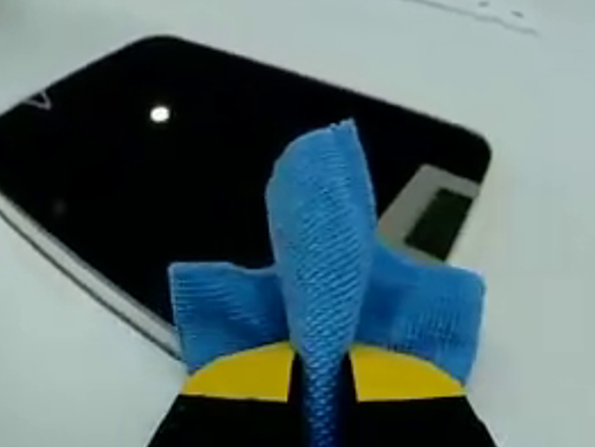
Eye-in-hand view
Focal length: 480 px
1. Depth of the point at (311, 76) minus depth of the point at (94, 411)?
around 14.4 centimeters
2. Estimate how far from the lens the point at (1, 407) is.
around 12.0 centimeters
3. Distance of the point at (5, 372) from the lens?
around 12.9 centimeters
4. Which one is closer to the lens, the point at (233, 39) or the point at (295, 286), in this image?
the point at (295, 286)
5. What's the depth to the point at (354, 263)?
around 12.2 centimeters
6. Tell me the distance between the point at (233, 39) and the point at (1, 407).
around 26.5 centimeters
